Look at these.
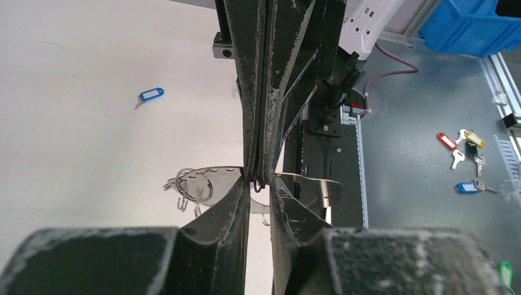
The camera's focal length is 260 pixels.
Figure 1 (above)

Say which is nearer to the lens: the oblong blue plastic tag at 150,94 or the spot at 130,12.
The nearer one is the oblong blue plastic tag at 150,94.
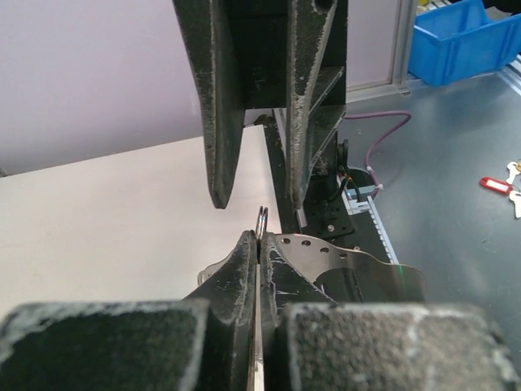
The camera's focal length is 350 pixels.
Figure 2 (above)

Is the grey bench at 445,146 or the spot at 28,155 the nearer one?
The grey bench at 445,146 is closer to the camera.
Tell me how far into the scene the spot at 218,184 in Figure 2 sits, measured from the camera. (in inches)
Approximately 6in.
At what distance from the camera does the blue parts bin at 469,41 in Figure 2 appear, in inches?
28in.
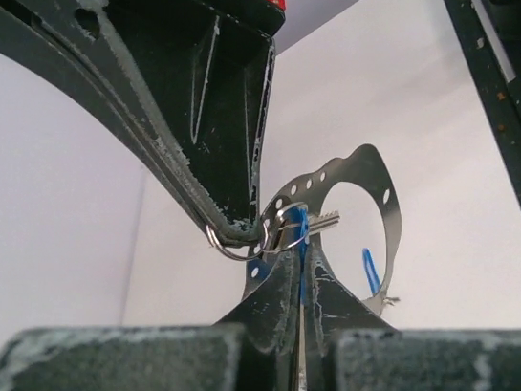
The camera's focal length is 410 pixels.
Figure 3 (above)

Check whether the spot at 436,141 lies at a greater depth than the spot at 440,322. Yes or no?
yes
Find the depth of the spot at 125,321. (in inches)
Maybe 31in.
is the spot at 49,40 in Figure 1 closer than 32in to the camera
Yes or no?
yes
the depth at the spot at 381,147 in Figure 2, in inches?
Approximately 27in.
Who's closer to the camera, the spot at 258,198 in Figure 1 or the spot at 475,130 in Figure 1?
The closer one is the spot at 258,198 in Figure 1.
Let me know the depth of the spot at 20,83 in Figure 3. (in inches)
Roughly 33in.
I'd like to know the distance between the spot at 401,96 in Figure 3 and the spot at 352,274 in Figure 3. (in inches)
It's about 10in.
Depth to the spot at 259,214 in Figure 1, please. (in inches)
I'd say 18in.
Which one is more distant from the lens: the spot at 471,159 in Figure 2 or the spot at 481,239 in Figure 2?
The spot at 471,159 in Figure 2, it's more distant.
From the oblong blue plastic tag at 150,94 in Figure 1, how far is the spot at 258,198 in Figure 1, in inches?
It's about 12in.
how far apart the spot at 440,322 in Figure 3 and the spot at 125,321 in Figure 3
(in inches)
roughly 24in
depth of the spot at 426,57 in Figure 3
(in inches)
I'd estimate 21in.
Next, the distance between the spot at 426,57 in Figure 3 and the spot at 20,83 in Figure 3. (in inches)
I get 29in.
